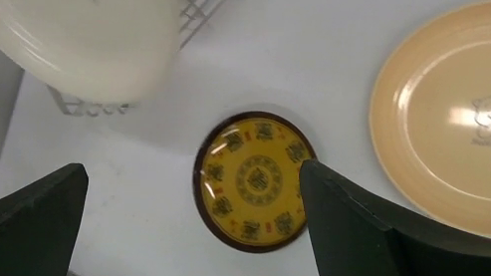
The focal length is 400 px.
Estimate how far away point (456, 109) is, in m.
0.345
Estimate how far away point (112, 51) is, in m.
0.292
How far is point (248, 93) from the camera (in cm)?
46.5
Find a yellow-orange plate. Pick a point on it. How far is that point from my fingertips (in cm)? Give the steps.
Where the fingertips would meet: pixel (192, 169), depth ≈ 14.9 cm
Yellow-orange plate: pixel (249, 160), depth ≈ 44.2 cm
Ahead = object depth − fingertip depth = 44.2 − 14.9 = 29.3 cm
Right of the fingertips ≈ 5.4 cm
Down from the fingertips ≈ 2.8 cm
Total distance = √(ahead² + right² + down²) = √(29.3² + 5.4² + 2.8²) = 29.9 cm
